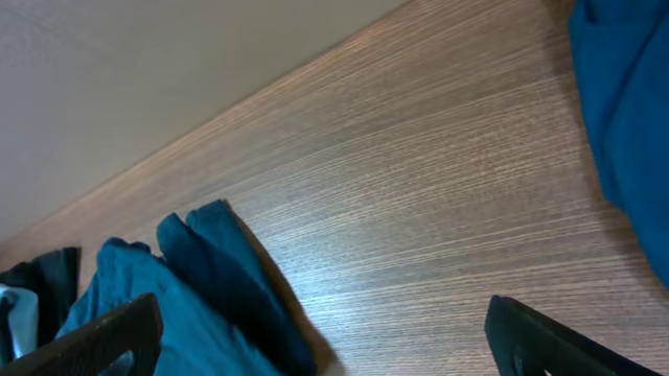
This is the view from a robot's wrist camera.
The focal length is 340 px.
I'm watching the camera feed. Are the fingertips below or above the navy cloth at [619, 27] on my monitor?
below

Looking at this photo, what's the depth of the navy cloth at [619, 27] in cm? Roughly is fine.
20

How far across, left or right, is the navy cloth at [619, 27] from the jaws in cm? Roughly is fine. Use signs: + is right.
+17

